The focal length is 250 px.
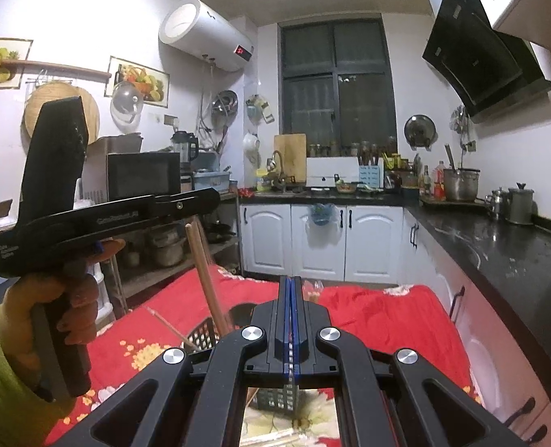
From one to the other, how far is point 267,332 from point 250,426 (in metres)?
0.32

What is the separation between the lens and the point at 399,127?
6.352 feet

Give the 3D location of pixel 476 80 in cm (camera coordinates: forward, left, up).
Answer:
(84.8, -108.1, 78.9)

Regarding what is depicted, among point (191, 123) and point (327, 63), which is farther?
point (327, 63)

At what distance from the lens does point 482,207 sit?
3.160ft

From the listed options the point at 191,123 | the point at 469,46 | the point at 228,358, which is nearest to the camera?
the point at 228,358

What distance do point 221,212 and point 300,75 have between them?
5.433 ft

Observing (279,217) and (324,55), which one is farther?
(324,55)

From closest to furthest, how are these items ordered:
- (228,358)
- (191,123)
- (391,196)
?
(228,358) → (391,196) → (191,123)

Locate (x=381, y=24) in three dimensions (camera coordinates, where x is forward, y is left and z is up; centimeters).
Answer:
(180.7, -106.9, 210.1)

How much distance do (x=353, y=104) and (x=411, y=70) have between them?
70.4cm

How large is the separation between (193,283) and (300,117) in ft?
7.14

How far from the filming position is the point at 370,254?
1.72 metres

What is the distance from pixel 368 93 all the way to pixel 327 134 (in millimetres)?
602

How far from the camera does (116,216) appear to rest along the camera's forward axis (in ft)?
0.39

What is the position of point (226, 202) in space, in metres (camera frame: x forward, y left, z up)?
(2.013, 0.399, 0.170)

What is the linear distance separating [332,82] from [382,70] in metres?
0.54

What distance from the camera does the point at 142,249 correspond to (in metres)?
1.35

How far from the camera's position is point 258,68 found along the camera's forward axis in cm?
228.8

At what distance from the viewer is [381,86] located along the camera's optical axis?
199.9cm

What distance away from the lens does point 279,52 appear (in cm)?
222.5

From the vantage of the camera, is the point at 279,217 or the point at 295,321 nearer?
the point at 295,321

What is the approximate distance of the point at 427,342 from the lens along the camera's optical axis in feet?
1.31
